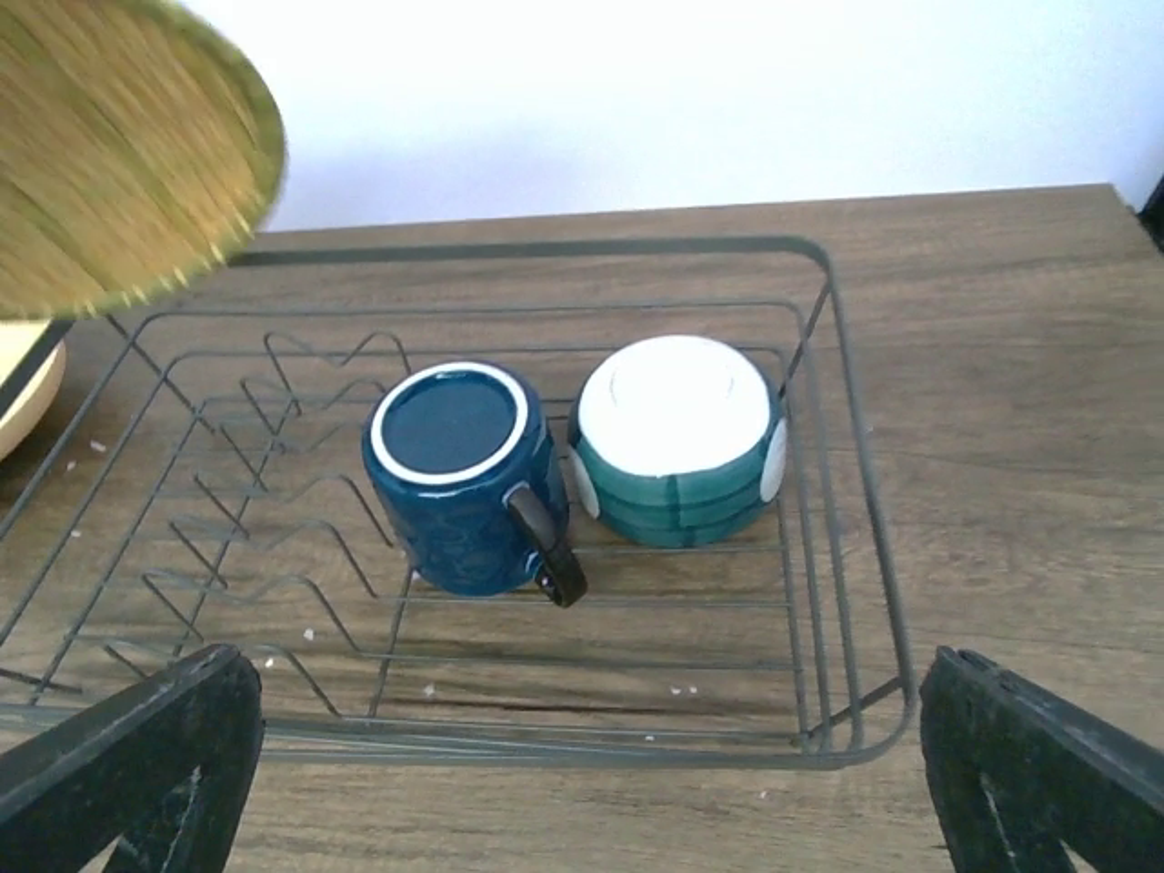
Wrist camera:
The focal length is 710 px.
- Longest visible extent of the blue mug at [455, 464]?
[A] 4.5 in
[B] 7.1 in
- A
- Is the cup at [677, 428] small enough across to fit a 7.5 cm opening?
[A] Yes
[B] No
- B
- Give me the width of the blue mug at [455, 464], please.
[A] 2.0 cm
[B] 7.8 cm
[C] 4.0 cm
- B
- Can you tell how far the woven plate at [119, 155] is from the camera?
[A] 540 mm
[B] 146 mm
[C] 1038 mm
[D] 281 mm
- D
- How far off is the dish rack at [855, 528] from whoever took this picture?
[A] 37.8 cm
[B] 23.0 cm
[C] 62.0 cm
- A
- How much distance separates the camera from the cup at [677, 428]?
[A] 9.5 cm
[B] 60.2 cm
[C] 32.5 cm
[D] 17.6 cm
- C
